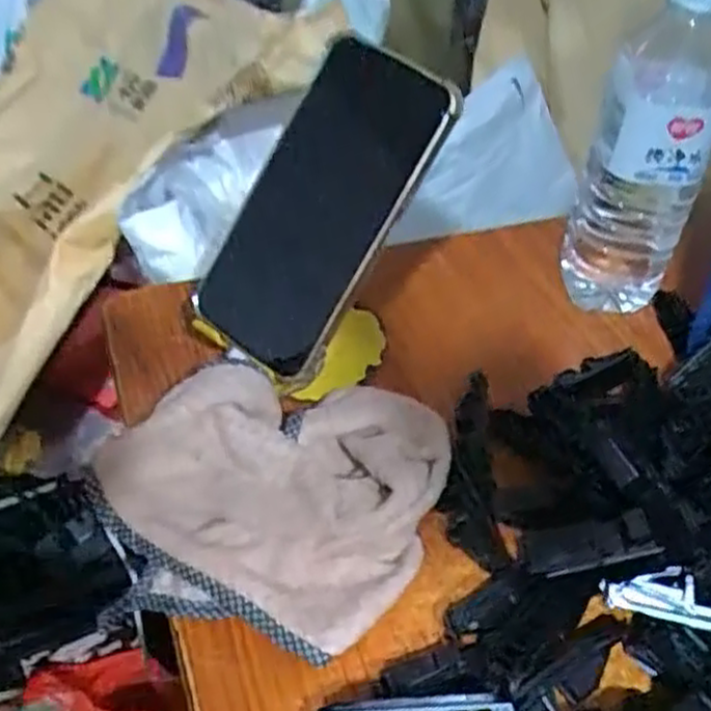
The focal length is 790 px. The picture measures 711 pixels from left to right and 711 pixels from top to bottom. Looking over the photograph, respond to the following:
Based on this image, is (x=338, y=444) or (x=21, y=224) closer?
(x=338, y=444)

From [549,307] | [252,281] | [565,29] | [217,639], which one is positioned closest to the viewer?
[217,639]

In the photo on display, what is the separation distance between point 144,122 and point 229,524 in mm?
664

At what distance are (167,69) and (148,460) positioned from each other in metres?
0.66

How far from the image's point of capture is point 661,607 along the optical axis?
0.32 meters

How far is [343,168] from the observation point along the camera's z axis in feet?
1.30

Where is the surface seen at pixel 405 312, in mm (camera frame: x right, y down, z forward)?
(31, -27, 493)

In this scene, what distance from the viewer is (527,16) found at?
100.1 cm

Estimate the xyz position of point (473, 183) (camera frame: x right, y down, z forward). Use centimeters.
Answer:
(11.5, -16.8, 76.4)

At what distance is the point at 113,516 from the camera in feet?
1.25

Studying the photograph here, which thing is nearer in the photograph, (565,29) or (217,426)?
(217,426)

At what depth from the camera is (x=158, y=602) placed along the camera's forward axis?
1.173 feet

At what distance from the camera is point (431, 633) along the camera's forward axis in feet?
1.15

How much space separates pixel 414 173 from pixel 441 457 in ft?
0.45

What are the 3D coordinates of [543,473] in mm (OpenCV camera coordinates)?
(93, 59, 391)

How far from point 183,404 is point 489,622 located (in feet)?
0.56

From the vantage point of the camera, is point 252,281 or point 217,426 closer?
point 217,426

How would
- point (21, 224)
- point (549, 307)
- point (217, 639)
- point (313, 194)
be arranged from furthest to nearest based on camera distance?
point (21, 224)
point (549, 307)
point (313, 194)
point (217, 639)

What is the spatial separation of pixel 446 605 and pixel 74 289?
472mm

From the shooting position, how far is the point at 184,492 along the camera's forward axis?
38.1 centimetres

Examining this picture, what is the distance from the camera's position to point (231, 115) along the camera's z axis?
74.2cm

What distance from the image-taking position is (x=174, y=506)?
380mm

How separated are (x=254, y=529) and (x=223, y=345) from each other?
111mm
